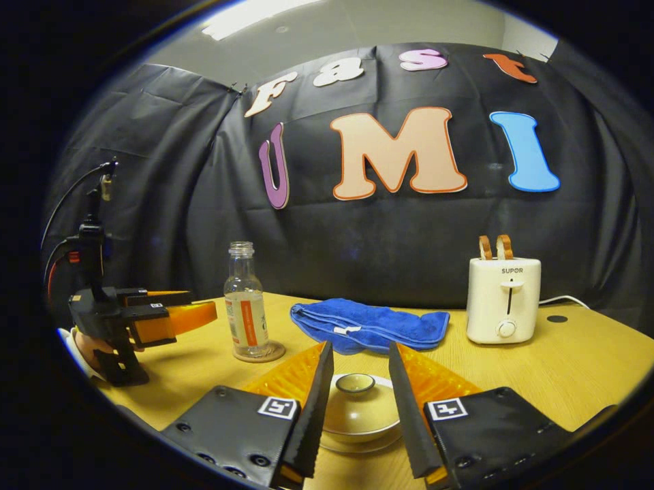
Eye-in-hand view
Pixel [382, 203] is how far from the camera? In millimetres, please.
620

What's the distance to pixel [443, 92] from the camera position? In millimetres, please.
509

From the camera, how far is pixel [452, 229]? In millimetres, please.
531

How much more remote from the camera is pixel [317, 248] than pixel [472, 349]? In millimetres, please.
428

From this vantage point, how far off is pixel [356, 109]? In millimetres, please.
642

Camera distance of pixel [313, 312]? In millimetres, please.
518

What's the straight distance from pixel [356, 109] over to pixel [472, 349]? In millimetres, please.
865

